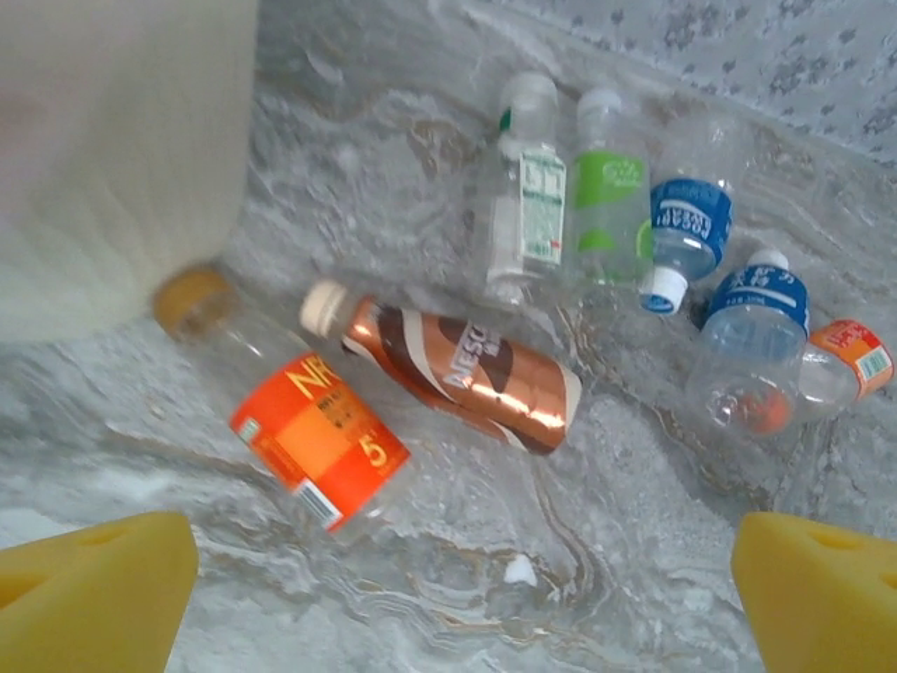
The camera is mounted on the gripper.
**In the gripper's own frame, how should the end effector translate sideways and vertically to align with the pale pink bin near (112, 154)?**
left 10.3 centimeters; up 5.1 centimeters

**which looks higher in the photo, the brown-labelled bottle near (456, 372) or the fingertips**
the brown-labelled bottle near (456, 372)

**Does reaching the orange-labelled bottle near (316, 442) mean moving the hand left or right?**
left

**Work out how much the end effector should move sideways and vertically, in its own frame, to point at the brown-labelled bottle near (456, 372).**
left 0.3 centimeters; down 7.4 centimeters

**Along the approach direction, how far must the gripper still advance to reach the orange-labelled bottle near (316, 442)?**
14.5 centimeters

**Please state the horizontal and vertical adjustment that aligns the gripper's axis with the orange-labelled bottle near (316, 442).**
left 6.9 centimeters; down 8.7 centimeters

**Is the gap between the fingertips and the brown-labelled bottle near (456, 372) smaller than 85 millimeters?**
no

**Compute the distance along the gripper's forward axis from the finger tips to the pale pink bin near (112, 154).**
9.8 centimeters

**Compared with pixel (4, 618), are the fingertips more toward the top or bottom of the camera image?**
top

